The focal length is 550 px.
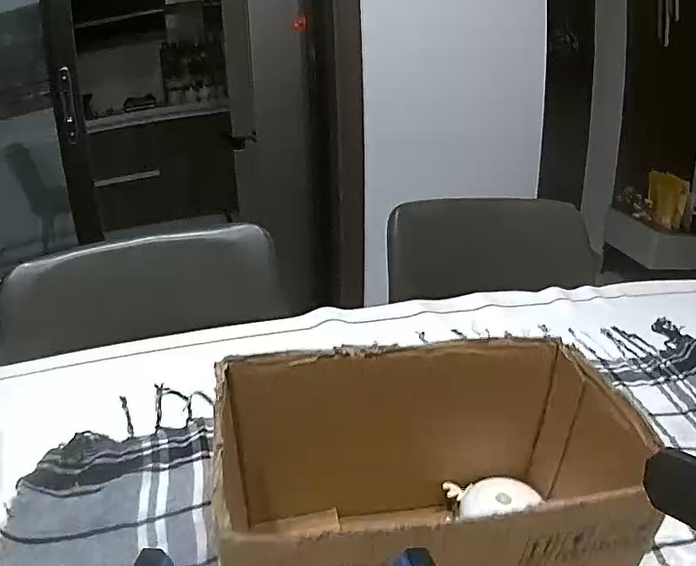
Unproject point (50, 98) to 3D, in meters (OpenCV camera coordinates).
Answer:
(-0.756, -0.540, 1.267)

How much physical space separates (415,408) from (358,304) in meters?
1.318

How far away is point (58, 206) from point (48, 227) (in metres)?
0.071

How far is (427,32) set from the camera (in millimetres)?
1408

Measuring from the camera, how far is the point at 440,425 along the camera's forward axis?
14.27 inches

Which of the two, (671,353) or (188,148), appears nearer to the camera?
(671,353)

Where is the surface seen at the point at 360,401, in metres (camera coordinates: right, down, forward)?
(0.008, 0.075, 0.344)

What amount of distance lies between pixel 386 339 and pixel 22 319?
453mm

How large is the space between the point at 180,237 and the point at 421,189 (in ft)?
3.368

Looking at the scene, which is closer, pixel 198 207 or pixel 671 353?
pixel 671 353

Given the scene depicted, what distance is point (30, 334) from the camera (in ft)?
1.998

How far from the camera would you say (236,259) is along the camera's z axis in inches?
26.91

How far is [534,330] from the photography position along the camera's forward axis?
2.227 ft

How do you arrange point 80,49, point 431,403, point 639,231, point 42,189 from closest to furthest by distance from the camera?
point 431,403 → point 42,189 → point 639,231 → point 80,49

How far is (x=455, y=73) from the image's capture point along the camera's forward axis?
1.475 metres

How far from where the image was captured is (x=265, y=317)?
2.271 ft

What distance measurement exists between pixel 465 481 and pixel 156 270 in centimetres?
45.9

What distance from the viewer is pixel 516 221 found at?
838mm

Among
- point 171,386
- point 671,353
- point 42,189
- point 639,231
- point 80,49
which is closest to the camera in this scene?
point 171,386

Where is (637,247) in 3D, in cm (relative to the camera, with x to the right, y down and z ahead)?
(147.3, -26.1, 254.8)

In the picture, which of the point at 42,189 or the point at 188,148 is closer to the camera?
the point at 42,189

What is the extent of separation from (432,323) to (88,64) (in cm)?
330.5

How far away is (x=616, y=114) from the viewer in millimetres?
2630
